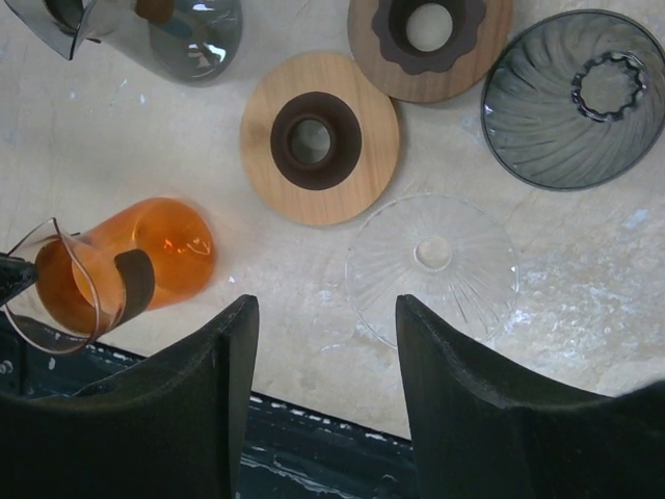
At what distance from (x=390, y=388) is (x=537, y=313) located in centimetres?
12.6

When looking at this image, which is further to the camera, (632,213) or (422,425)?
(632,213)

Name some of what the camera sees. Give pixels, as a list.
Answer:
- rings [375,156]
- clear dripper [431,271]

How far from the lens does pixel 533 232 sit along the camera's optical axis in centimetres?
30.8

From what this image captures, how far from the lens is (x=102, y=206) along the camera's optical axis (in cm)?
40.1

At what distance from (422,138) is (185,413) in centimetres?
27.7

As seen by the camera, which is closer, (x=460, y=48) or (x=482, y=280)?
(x=460, y=48)

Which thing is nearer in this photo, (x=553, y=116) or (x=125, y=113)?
(x=553, y=116)

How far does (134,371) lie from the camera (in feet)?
0.275

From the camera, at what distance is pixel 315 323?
36.7cm

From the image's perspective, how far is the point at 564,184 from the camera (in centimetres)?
29.4

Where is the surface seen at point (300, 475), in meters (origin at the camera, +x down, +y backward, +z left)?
(0.199, -0.392, 0.028)

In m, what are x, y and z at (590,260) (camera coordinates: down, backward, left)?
(0.007, -0.302, -0.173)

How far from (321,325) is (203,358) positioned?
0.915ft

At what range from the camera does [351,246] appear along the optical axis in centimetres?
34.6

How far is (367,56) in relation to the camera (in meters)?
0.290

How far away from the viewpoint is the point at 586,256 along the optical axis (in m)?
0.302

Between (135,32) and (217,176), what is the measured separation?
125 mm
